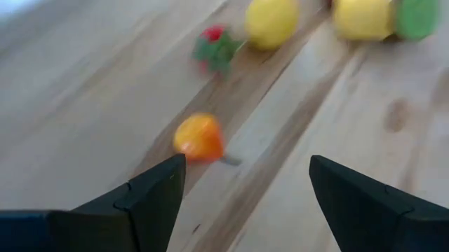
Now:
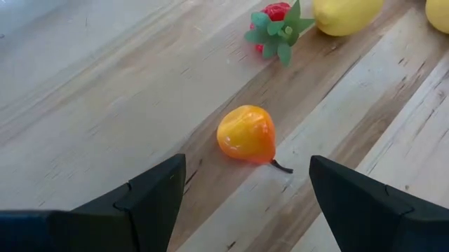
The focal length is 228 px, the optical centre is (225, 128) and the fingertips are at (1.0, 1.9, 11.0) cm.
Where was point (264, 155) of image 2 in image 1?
[215, 153]
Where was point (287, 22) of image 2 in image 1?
[222, 44]
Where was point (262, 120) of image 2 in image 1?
[209, 126]
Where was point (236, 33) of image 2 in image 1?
[183, 53]
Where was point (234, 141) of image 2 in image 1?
[188, 146]
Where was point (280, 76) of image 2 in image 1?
[224, 85]
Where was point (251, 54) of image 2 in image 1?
[198, 70]
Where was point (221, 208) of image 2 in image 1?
[186, 199]
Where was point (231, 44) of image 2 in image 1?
[180, 62]
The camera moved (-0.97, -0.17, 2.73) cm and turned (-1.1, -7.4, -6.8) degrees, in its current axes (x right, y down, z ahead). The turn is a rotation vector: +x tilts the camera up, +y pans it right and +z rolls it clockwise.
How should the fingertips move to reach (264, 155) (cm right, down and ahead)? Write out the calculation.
In image 1: (215, 153)
Lens distortion: small
With the camera's turn undone = (215, 153) rotated by (1.1, 7.4, 6.8) degrees = (242, 149)
Parallax in x = 242 - 264 = -22 px
Pixels from centre = 242 - 225 = 17 px
Depth = (focal length × move right - pixels from centre × move ahead) / parallax = (228 × (-0.97) - 17 × 2.73) / (-22) = (-221.16 - 46.41) / (-22) = -267.57 / (-22) = 12.2 cm
Right of the camera = (x - centre x) × depth / focal length = (264 - 225) × 12.2 / 228 = 2.1 cm
Down from the camera = (y - centre y) × depth / focal length = (155 - 128) × 12.2 / 228 = 1.4 cm
Offset = (right, down, depth) - fingertips = (2.1, 1.4, 12.2) - (1.0, 1.9, 11.0) = (1.1, -0.5, 1.2) cm
Would closing now pinch that exact spot? maybe
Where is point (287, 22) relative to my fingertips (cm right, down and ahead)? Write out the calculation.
In image 1: (222, 44)
Lens distortion: small
With the camera's turn undone = (222, 44) rotated by (1.1, 7.4, 6.8) degrees = (262, 40)
Parallax in x = 262 - 287 = -25 px
Pixels from centre = 262 - 225 = 37 px
Depth = (focal length × move right - pixels from centre × move ahead) / parallax = (228 × (-0.97) - 37 × 2.73) / (-25) = (-221.16 - 101.01) / (-25) = -322.17 / (-25) = 12.9 cm
Right of the camera = (x - centre x) × depth / focal length = (287 - 225) × 12.9 / 228 = 3.5 cm
Down from the camera = (y - centre y) × depth / focal length = (22 - 128) × 12.9 / 228 = -6.0 cm
Offset = (right, down, depth) - fingertips = (3.5, -6.0, 12.9) - (1.0, 1.9, 11.0) = (2.5, -7.9, 1.9) cm
Would closing now pinch that exact spot? no
